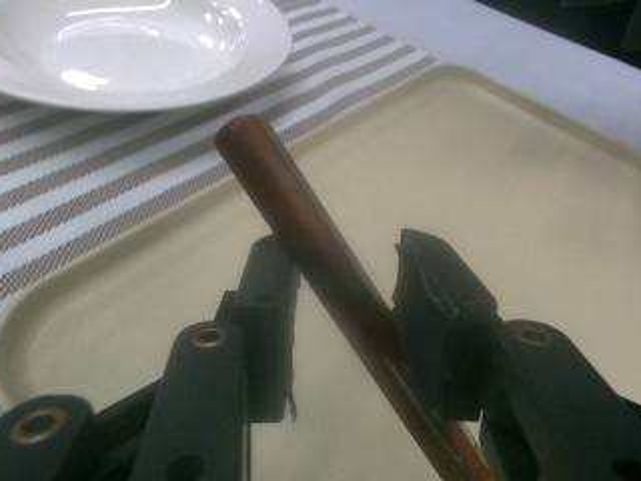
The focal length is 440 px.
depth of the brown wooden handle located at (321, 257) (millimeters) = 87
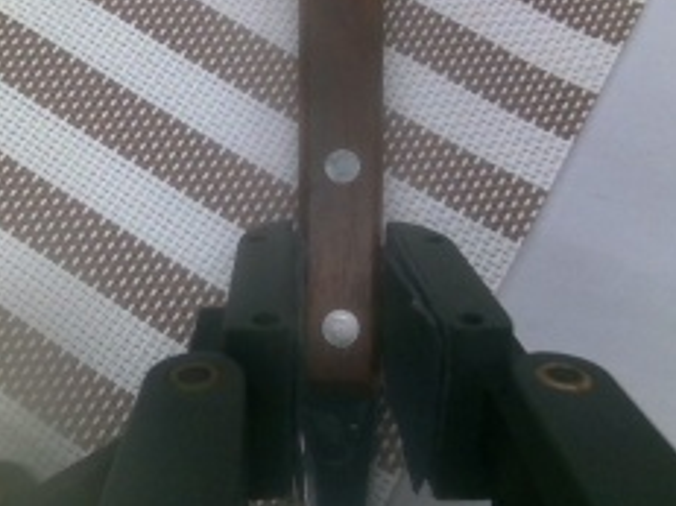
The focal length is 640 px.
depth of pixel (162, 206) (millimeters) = 110
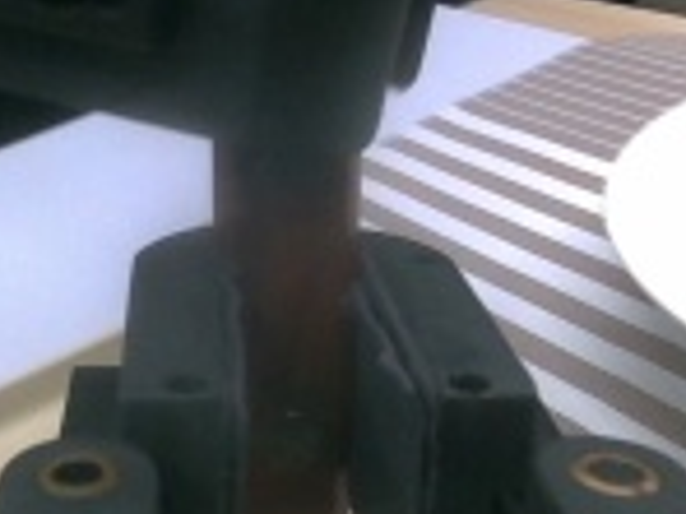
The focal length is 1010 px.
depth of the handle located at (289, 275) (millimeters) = 87
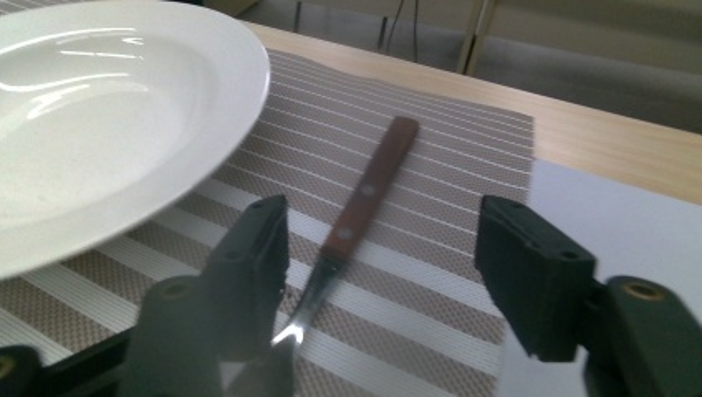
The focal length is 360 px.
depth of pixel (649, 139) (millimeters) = 231
